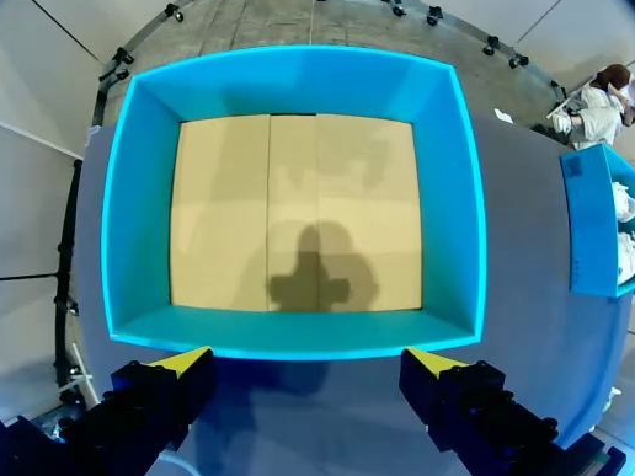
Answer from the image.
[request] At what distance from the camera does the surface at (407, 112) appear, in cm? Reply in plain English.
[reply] In this image, the depth of the surface at (407, 112) is roughly 32.9 cm.
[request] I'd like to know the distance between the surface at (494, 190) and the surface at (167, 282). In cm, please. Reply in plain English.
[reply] A straight line from the surface at (494, 190) to the surface at (167, 282) would be 53.2 cm long.
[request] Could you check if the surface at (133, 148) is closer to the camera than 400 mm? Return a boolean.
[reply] true
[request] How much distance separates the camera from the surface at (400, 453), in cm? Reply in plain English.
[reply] Along the camera's viewing axis, the surface at (400, 453) is 32.6 cm out.
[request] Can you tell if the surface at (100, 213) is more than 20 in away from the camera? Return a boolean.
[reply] false
